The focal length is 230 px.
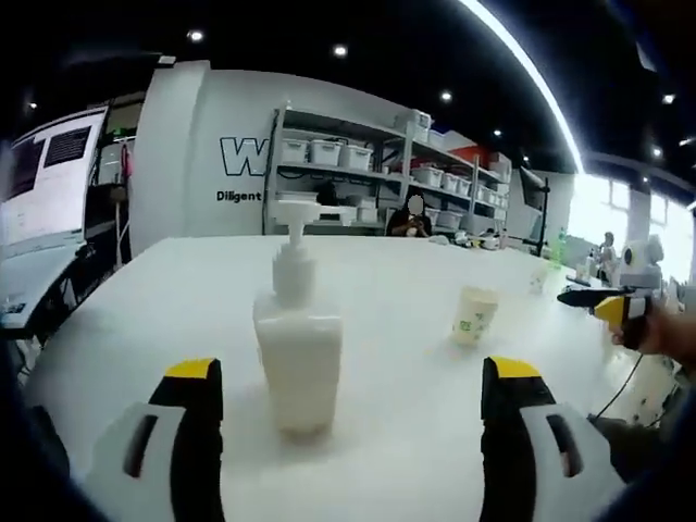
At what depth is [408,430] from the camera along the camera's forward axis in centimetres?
18.2

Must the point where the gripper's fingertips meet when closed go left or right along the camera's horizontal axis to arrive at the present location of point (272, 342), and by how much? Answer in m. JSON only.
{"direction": "left", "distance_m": 0.049}

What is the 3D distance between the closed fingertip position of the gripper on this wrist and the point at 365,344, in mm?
219

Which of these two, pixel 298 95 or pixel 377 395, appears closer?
pixel 377 395

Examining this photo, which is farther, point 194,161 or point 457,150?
point 457,150

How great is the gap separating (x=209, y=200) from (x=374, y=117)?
8.667 feet

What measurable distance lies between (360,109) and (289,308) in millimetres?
3586

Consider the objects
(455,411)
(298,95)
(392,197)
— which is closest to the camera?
(455,411)

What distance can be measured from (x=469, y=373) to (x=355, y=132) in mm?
3051

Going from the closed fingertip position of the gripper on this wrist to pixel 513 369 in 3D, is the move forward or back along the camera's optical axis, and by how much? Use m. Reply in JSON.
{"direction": "back", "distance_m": 0.045}

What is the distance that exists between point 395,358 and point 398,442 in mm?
139

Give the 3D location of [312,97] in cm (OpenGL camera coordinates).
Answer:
(-56.2, 225.2, -252.3)

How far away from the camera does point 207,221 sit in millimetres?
2436

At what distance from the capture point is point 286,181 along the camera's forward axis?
9.210 ft

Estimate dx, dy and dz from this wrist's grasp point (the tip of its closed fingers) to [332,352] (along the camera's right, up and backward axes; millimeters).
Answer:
(-12, -12, -26)

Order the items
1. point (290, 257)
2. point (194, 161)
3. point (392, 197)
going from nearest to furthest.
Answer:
point (290, 257) → point (194, 161) → point (392, 197)

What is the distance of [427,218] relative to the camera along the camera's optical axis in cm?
259.1

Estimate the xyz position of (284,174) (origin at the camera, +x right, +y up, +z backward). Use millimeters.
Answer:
(-904, 1143, -2757)

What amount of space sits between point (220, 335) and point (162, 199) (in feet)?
8.54

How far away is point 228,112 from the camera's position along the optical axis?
6.877 feet

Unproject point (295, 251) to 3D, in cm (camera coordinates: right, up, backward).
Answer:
(-3.7, 0.7, -14.3)

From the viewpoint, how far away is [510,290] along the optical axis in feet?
2.00

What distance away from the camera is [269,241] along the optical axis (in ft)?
3.11

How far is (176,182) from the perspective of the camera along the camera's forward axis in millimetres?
1875

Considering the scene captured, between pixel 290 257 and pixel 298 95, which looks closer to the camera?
pixel 290 257

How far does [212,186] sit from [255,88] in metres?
1.40

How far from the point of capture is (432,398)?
0.735 feet
